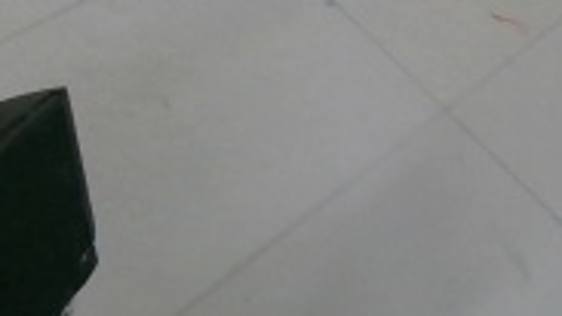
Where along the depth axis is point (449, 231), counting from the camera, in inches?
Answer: 6.8 inches
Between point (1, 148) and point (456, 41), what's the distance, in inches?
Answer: 6.2 inches
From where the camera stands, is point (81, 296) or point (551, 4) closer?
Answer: point (81, 296)
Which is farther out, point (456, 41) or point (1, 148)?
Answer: point (456, 41)
